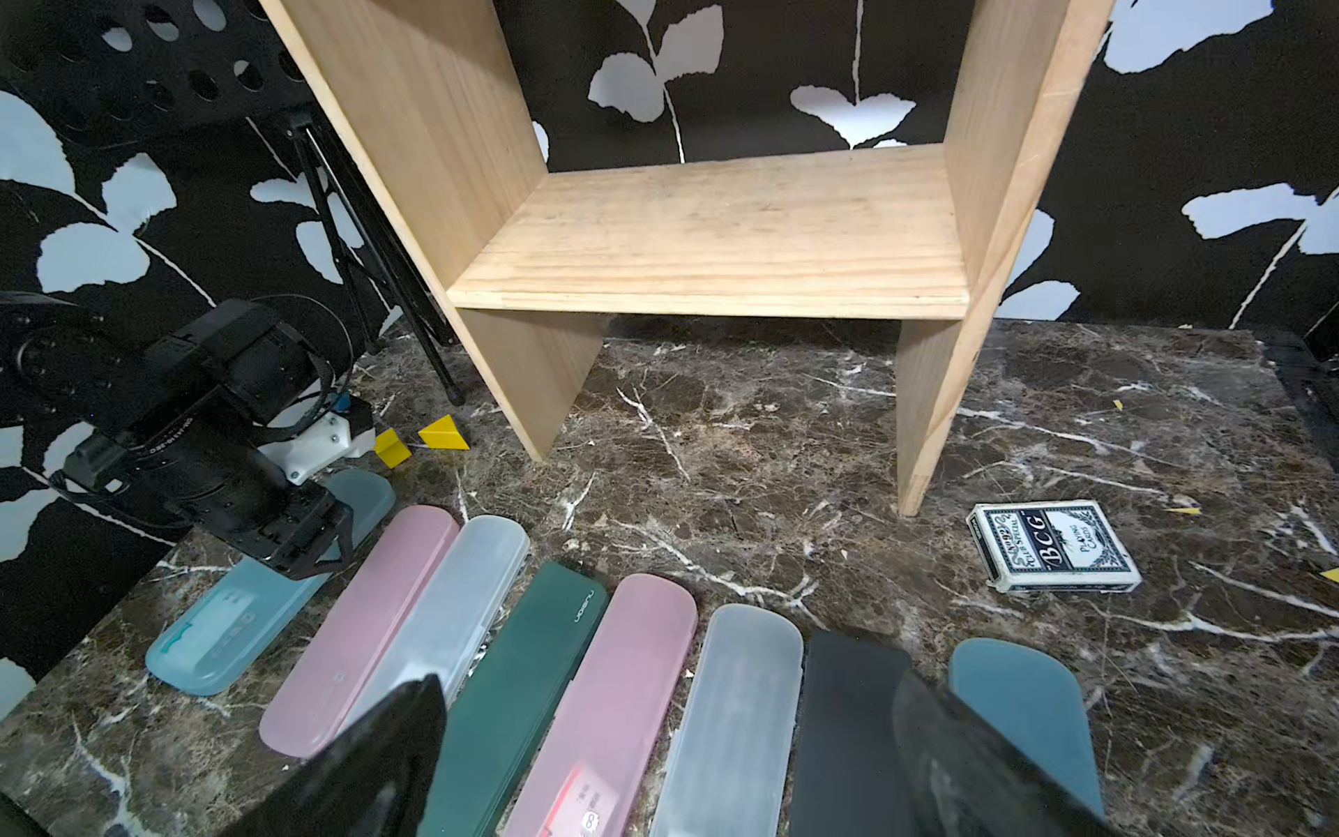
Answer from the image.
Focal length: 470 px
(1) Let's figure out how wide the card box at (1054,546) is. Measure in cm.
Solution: 7.0 cm
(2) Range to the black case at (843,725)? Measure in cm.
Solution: 31.2 cm
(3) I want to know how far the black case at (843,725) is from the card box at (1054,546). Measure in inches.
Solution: 8.4 in
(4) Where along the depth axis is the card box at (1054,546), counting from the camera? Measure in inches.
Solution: 14.3 in
